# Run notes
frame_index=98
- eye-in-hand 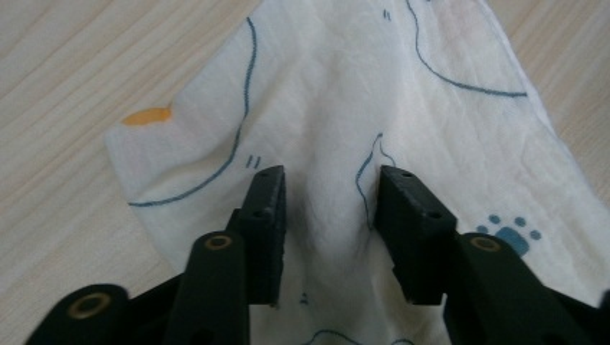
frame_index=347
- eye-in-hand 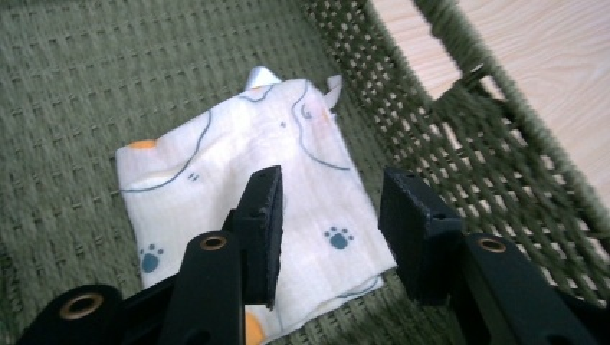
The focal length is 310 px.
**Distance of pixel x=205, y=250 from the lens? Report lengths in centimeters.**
Approx. 6.7 cm.

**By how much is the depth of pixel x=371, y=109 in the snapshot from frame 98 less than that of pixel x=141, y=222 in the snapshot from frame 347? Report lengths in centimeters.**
8.8 cm.

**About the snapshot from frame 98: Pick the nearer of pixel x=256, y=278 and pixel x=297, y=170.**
Pixel x=256, y=278.

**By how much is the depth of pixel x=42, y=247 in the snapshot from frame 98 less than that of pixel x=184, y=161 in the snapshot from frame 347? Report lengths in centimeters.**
8.2 cm.

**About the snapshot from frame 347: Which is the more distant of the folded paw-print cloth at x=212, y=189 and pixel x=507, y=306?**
The folded paw-print cloth at x=212, y=189.

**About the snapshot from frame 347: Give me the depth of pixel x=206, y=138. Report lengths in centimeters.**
Approx. 19.5 cm.

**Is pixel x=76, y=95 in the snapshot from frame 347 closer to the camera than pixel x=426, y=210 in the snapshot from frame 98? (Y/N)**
N.

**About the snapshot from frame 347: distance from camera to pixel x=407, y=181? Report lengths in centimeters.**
Approx. 9.1 cm.

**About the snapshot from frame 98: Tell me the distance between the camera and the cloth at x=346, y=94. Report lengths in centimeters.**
Approx. 9.6 cm.

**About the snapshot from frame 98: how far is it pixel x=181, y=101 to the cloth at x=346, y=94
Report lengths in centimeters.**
Approx. 5.7 cm.

